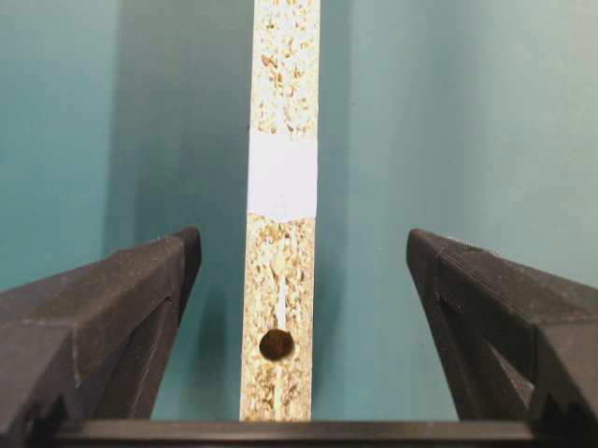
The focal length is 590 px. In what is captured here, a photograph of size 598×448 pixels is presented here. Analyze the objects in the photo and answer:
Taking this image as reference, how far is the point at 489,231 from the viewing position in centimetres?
18.6

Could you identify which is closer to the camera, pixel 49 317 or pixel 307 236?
pixel 49 317

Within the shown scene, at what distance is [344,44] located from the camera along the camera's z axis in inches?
7.35

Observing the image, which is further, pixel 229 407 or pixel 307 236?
pixel 229 407

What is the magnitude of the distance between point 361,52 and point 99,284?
0.12 m

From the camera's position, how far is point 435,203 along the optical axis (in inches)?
7.29

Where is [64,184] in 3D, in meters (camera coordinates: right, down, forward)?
(-0.067, -0.011, 0.178)

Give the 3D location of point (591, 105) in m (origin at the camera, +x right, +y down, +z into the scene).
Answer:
(0.098, -0.037, 0.191)

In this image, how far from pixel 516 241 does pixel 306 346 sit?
0.09 m

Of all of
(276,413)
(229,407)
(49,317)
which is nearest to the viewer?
(49,317)

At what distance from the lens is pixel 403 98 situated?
187 mm

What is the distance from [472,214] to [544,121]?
0.04 m

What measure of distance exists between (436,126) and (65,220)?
117mm

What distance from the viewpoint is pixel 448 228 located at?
0.18 m

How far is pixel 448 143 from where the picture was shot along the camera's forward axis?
7.36 inches

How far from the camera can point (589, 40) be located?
0.19 m

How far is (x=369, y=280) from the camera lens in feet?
0.60

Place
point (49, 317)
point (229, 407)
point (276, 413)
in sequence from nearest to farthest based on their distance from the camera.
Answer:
point (49, 317) → point (276, 413) → point (229, 407)

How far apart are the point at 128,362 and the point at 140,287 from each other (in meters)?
0.02

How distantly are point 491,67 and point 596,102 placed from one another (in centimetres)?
3.7

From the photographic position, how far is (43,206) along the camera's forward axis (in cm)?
17.7

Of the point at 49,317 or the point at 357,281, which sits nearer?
the point at 49,317

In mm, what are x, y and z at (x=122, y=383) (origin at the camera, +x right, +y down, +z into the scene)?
(-33, 32, 118)
